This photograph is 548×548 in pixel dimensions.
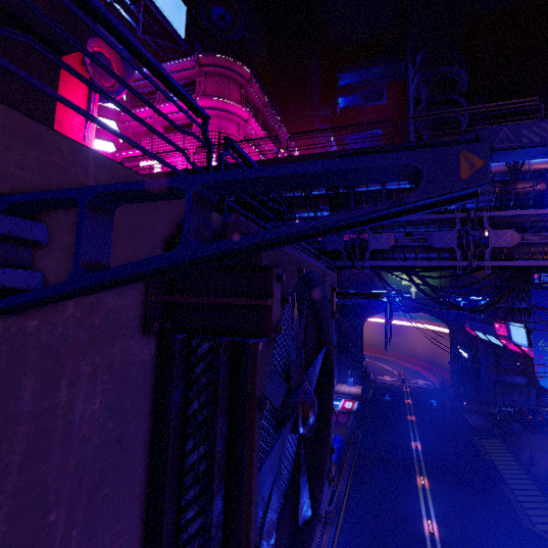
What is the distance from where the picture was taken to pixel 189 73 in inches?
1322

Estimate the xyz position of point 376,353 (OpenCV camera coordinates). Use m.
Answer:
(24.33, 18.84, 79.19)

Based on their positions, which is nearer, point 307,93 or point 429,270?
point 429,270

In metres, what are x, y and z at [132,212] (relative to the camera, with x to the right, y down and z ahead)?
(-1.17, -0.51, 2.67)

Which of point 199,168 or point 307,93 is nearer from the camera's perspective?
point 199,168

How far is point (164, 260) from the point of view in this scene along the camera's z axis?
51.0 inches

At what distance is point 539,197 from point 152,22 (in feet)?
122

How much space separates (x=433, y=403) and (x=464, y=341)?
387 inches

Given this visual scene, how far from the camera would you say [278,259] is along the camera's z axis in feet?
10.5

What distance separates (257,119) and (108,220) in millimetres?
42312

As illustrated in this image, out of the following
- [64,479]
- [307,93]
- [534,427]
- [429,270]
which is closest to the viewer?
[64,479]

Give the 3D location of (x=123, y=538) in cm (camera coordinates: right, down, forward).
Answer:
(-120, 210, 268)

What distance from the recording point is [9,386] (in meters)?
1.84

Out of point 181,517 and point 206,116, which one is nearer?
point 181,517

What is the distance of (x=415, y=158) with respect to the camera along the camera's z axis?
1011 mm

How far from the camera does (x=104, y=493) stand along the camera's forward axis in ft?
8.14

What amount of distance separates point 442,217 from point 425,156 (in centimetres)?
1583

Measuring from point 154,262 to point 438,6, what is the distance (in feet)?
230

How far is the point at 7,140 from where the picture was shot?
178 cm

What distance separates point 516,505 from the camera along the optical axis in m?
21.5

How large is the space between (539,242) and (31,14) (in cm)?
1818

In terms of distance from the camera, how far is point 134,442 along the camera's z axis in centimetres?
276

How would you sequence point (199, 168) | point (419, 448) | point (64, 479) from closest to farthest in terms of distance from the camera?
1. point (64, 479)
2. point (199, 168)
3. point (419, 448)
